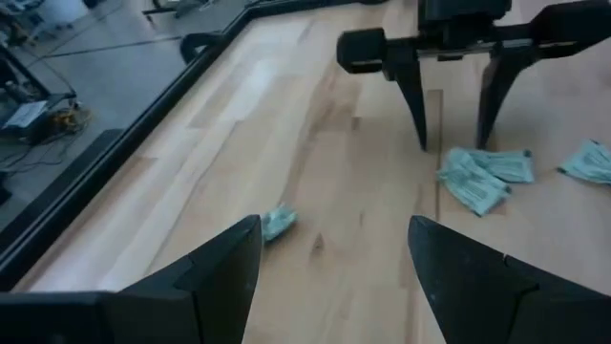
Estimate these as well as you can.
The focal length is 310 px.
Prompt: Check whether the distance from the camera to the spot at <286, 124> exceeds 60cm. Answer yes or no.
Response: No.

